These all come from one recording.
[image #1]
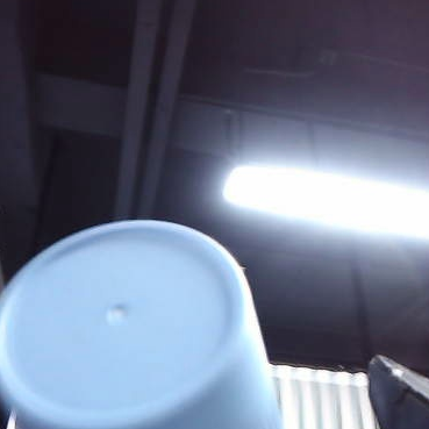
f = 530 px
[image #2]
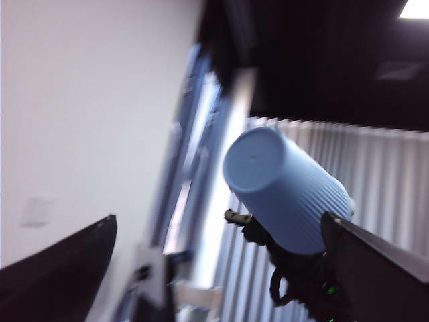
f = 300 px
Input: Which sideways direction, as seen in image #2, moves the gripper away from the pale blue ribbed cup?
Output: Left
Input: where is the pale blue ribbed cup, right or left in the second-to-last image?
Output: Left
